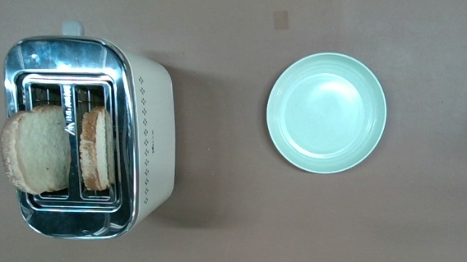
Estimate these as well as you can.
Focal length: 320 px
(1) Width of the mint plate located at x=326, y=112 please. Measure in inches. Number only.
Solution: 7.9
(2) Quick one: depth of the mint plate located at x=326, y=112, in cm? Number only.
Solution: 54.4
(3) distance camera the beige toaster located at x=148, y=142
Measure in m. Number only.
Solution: 0.421
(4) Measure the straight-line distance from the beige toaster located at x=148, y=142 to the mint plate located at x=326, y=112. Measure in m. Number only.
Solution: 0.294
